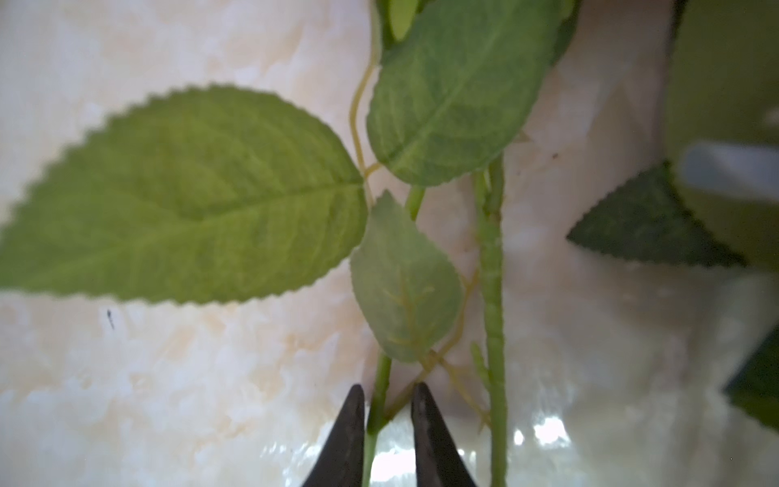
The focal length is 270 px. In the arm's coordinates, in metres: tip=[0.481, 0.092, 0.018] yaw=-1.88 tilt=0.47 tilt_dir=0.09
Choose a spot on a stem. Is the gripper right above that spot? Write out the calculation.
Stem: at (491, 252)
Where the gripper would land: (386, 393)
Error right in the image ≈ 0.036 m
Error up in the image ≈ 0.048 m
Image right, in the arm's axes = (cos(yaw), sin(yaw)) = (cos(-1.88), sin(-1.88)) = (-0.304, -0.953)
Image up, in the arm's axes = (-sin(yaw), cos(yaw)) = (0.953, -0.304)
Move = error right × image right + error up × image up = 0.036 × (-0.304, -0.953) + 0.048 × (0.953, -0.304) = (0.035, -0.049) m
New position = tip + move = (0.481, 0.092) + (0.035, -0.049) = (0.516, 0.043) m
Distance to move = √(0.035² + (-0.049)²) = 0.060 m
Lined up (within 0.02 m)? 0.060 ≥ 0.02, so no
